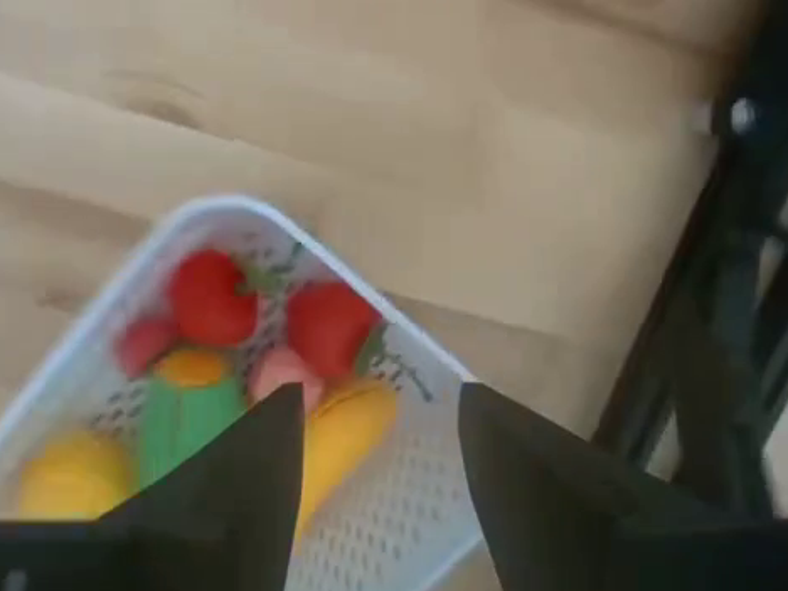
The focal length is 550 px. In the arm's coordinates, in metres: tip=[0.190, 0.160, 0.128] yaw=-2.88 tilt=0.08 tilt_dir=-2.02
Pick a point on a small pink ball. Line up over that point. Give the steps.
Small pink ball: pixel (280, 369)
Where the gripper would land: (345, 254)
Gap right in the picture ~ -0.029 m
Gap up in the picture ~ -0.047 m
Picture right, in the arm's axes = (cos(yaw), sin(yaw)) = (cos(-2.88), sin(-2.88)) = (-0.966, -0.259)
Picture up, in the arm's axes = (-sin(yaw), cos(yaw)) = (0.259, -0.966)
Move = gap right * picture right + gap up * picture up = -0.029 * (-0.966, -0.259) + (-0.047) * (0.259, -0.966) = (0.016, 0.053) m
Target = tip + move = (0.190, 0.160) + (0.016, 0.053) = (0.206, 0.213) m
Distance to move = sqrt(0.016**2 + 0.053**2) = 0.055 m
Already lined up (within 0.02 m)? 0.055 >= 0.02, so no
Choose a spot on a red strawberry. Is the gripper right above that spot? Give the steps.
Red strawberry: pixel (212, 295)
Where the gripper would land: (345, 254)
Gap right in the picture ~ -0.055 m
Gap up in the picture ~ -0.011 m
Picture right, in the arm's axes = (cos(yaw), sin(yaw)) = (cos(-2.88), sin(-2.88)) = (-0.966, -0.259)
Picture up, in the arm's axes = (-sin(yaw), cos(yaw)) = (0.259, -0.966)
Move = gap right * picture right + gap up * picture up = -0.055 * (-0.966, -0.259) + (-0.011) * (0.259, -0.966) = (0.050, 0.025) m
Target = tip + move = (0.190, 0.160) + (0.050, 0.025) = (0.240, 0.185) m
Distance to move = sqrt(0.050**2 + 0.025**2) = 0.056 m
Lined up (within 0.02 m)? 0.056 >= 0.02, so no
